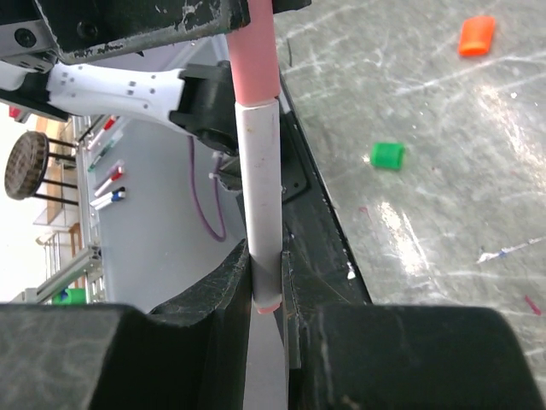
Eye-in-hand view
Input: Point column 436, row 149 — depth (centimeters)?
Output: About 33.9 centimeters from the camera.
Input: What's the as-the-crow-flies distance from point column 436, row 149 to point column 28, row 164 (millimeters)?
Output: Looks like 1700 millimeters.
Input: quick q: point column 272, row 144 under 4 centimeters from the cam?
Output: No.
